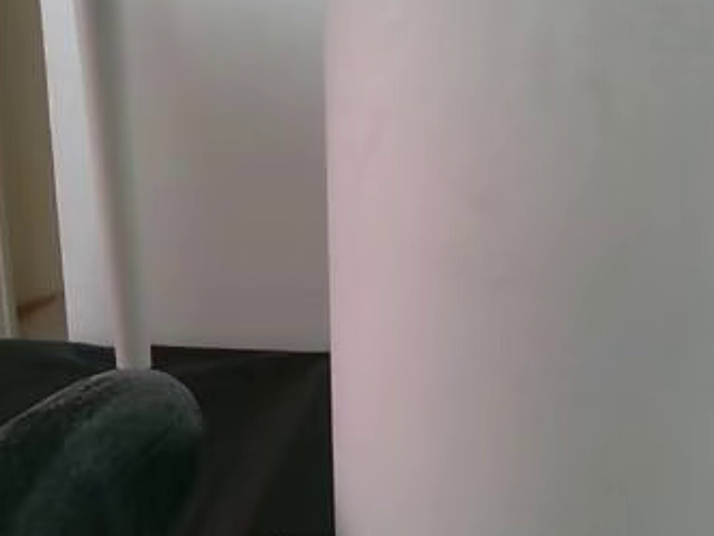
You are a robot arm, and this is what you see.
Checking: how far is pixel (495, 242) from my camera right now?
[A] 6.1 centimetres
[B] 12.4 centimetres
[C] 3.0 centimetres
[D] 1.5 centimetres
A
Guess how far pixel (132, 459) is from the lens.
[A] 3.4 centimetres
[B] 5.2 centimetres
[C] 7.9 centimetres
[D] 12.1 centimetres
C
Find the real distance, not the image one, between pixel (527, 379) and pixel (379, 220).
1.6 centimetres
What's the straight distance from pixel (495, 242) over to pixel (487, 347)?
0.8 centimetres
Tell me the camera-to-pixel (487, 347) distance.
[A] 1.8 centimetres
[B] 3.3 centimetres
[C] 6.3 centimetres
C
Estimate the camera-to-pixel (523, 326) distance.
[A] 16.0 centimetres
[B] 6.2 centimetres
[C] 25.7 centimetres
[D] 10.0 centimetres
B
